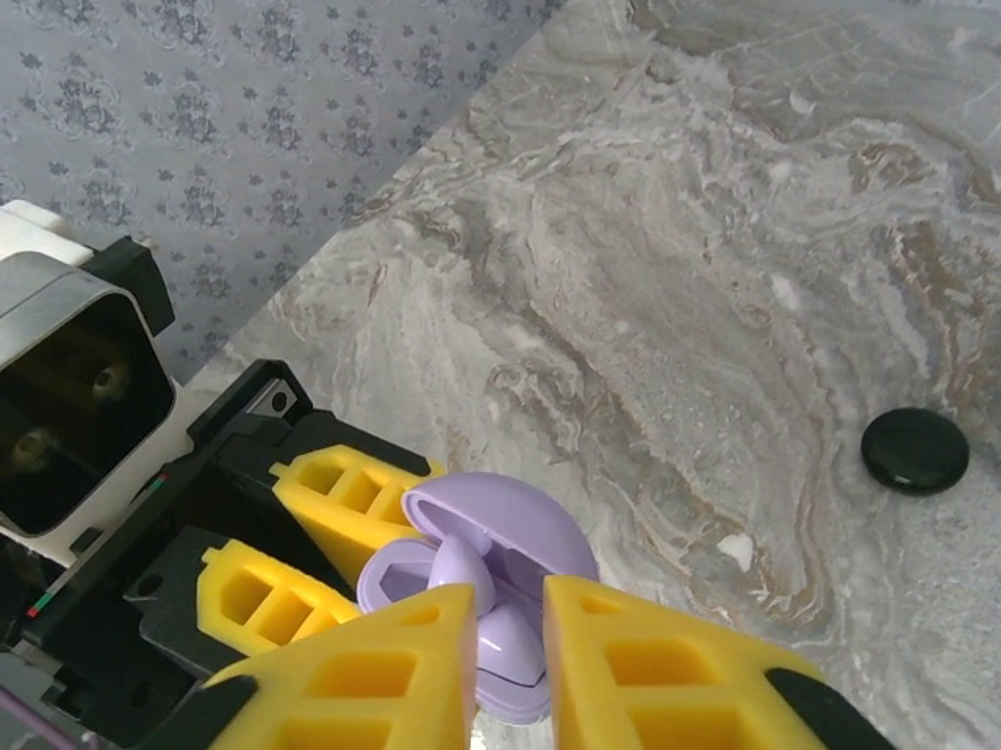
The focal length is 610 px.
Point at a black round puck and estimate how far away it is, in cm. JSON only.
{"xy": [915, 450], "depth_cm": 32.2}
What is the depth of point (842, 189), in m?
0.434
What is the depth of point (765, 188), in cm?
46.3
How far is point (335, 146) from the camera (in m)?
0.683
